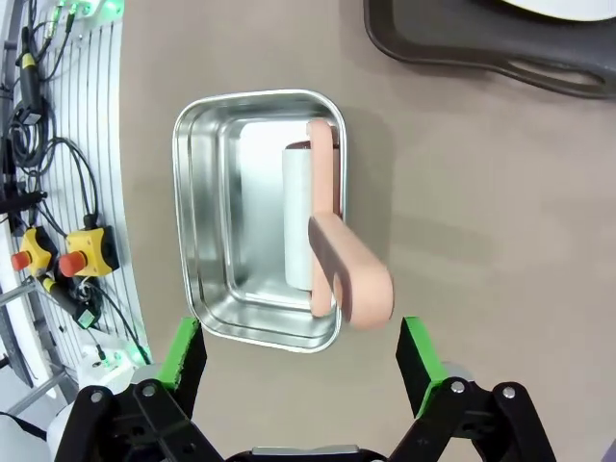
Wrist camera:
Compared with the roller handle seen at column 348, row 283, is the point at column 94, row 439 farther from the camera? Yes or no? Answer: No.
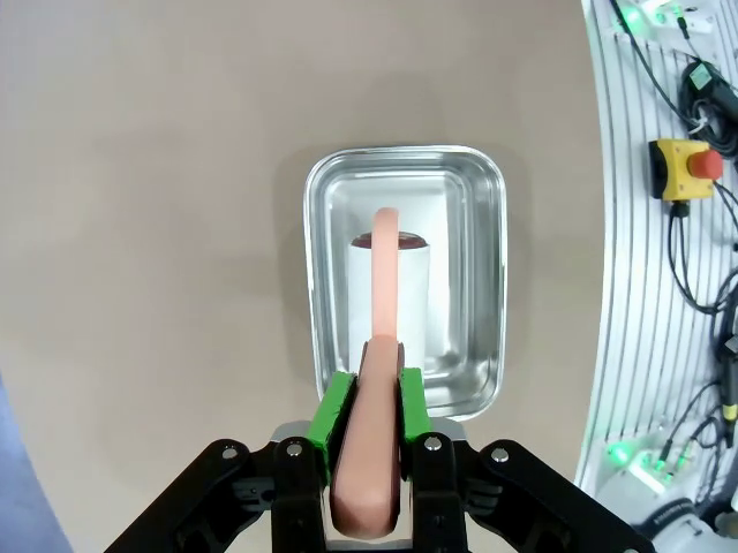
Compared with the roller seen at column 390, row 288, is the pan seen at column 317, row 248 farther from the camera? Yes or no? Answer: Yes.
